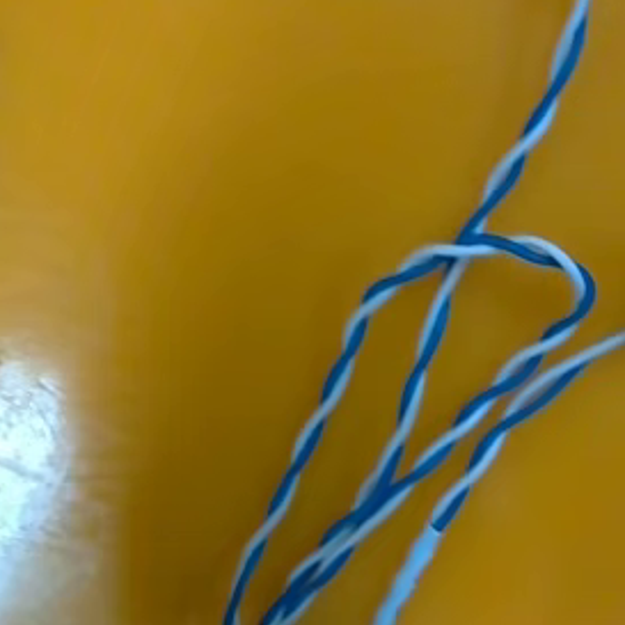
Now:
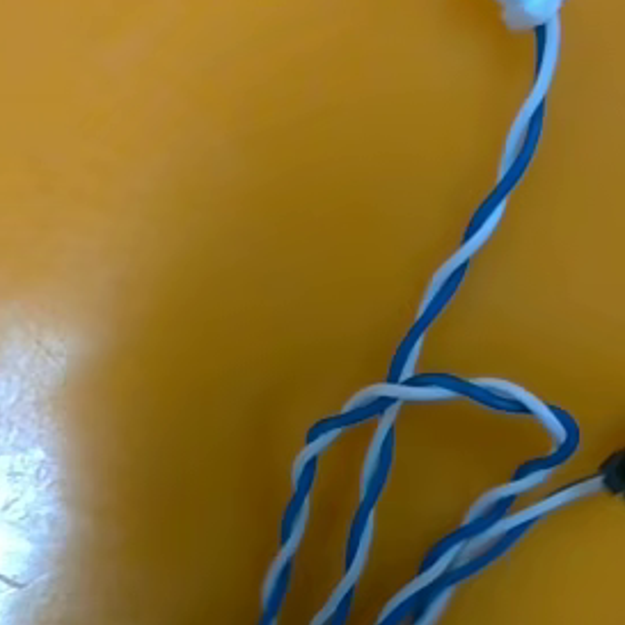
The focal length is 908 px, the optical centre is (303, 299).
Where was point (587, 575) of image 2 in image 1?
out of view
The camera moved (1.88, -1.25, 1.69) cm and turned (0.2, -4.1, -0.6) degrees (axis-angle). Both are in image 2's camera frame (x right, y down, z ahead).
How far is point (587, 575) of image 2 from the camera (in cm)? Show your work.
In image 1: out of view, so can't triangulate
Depth: about 9.0 cm
